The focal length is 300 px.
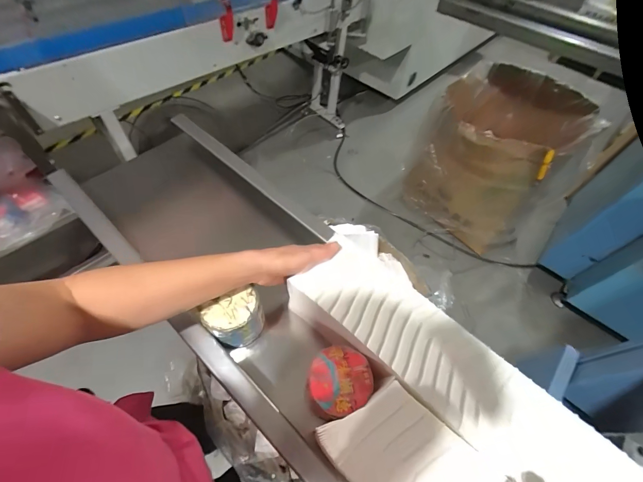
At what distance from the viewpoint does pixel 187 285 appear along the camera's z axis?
374mm

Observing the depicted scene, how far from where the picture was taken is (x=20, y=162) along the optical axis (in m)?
1.09

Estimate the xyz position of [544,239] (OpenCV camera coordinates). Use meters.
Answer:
(1.365, -0.011, 1.842)

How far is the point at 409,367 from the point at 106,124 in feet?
4.13

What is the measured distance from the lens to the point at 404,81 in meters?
2.32

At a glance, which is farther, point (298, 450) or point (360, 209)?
point (360, 209)

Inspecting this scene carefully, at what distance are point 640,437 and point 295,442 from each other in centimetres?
65.8

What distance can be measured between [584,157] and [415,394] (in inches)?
58.10

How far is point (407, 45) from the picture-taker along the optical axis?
2.00 meters

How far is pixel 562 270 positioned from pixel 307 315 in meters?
1.50

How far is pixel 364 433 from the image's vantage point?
33.6 centimetres

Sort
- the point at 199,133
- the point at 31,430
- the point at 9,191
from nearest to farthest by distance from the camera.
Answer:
the point at 31,430 < the point at 199,133 < the point at 9,191

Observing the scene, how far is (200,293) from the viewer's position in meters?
0.39

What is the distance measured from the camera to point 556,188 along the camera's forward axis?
1426mm

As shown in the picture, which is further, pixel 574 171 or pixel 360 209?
pixel 360 209

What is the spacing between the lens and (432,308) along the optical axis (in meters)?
0.42

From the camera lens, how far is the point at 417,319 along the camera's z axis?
41.4 cm

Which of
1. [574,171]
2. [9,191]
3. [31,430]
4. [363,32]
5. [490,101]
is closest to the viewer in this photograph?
[31,430]

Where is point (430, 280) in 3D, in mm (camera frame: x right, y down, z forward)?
(285, 103, 787)

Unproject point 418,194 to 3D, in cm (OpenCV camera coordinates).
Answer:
(49.7, -23.9, 153.8)

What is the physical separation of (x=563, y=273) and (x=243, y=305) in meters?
1.61

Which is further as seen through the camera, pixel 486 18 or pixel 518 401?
pixel 486 18

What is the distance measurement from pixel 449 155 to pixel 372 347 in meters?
1.19
